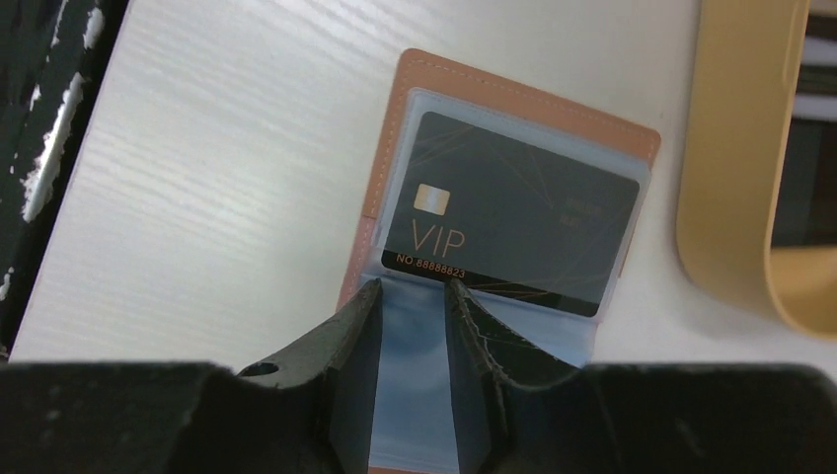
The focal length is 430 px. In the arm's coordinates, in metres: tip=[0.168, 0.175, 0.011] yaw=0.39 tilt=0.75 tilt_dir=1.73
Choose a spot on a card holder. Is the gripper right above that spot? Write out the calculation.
Card holder: at (451, 206)
Where the gripper would land: (411, 285)
Gap right in the image: about 0.014 m
Gap up in the image: about 0.028 m
Image right, in the arm's axes = (cos(yaw), sin(yaw)) = (cos(0.39), sin(0.39)) = (0.925, 0.380)
Image up, in the arm's axes = (-sin(yaw), cos(yaw)) = (-0.380, 0.925)
Move = gap right * image right + gap up * image up = 0.014 * (0.925, 0.380) + 0.028 * (-0.380, 0.925) = (0.002, 0.031) m
Goal = tip + move = (0.168, 0.175) + (0.002, 0.031) = (0.170, 0.206) m
Length of the move = sqrt(0.002^2 + 0.031^2) = 0.031 m
Lined up (within 0.02 m)? 0.031 >= 0.02, so no
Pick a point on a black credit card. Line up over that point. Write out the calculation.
Black credit card: at (512, 214)
Where the gripper would land: (411, 285)
Gap right in the image: about 0.036 m
Gap up in the image: about 0.025 m
Image right, in the arm's axes = (cos(yaw), sin(yaw)) = (cos(0.39), sin(0.39)) = (0.925, 0.380)
Image up, in the arm's axes = (-sin(yaw), cos(yaw)) = (-0.380, 0.925)
Move = gap right * image right + gap up * image up = 0.036 * (0.925, 0.380) + 0.025 * (-0.380, 0.925) = (0.024, 0.037) m
Goal = tip + move = (0.168, 0.175) + (0.024, 0.037) = (0.192, 0.212) m
Length of the move = sqrt(0.024^2 + 0.037^2) = 0.044 m
Lined up to begin with (within 0.02 m)? 0.044 >= 0.02, so no
